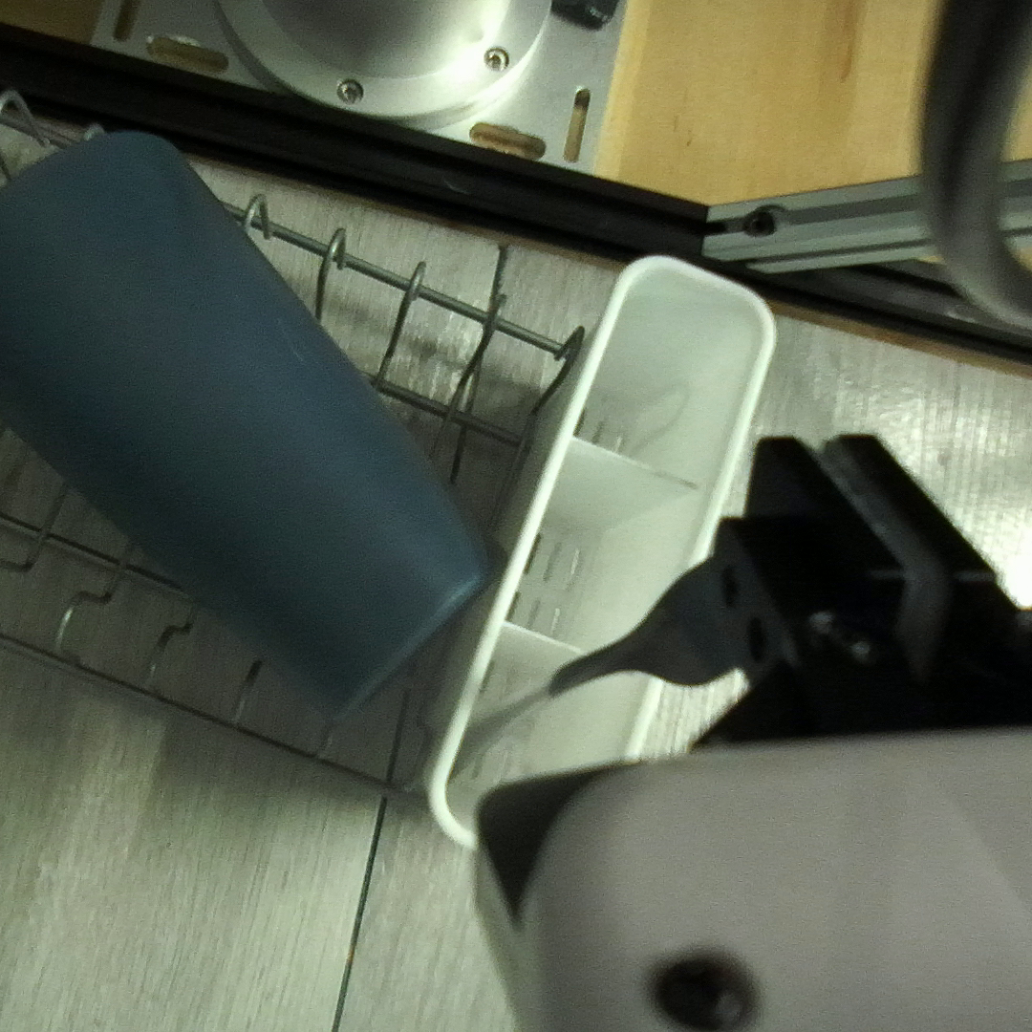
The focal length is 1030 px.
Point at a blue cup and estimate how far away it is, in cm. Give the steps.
Position in the image: (120, 328)
Edges: (107, 517), (313, 319)
Apparent span = √((313 − 107)² + (517 − 319)²) = 286 px
Actual span ≈ 7.3 cm
Distance from the camera = focal length × actual span ÷ apparent span = 1030 × 7.3 ÷ 286 = 26.3 cm
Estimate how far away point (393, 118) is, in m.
0.373
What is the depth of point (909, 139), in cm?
41.0
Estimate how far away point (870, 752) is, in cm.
8.4
